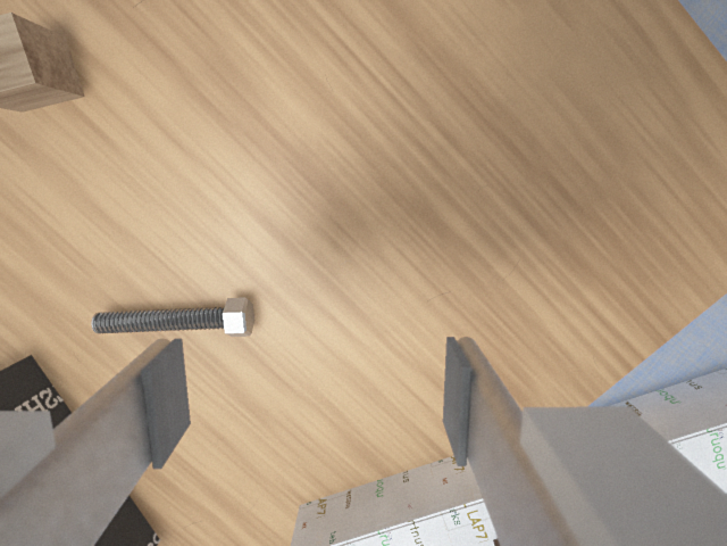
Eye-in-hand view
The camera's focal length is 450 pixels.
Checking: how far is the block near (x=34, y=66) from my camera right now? 16.2 centimeters.
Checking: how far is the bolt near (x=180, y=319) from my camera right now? 19.7 centimeters.
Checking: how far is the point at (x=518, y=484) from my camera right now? 6.4 centimeters.
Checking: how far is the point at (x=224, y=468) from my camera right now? 22.4 centimeters.
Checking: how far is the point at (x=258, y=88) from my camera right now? 18.6 centimeters.
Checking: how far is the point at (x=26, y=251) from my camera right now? 20.3 centimeters.
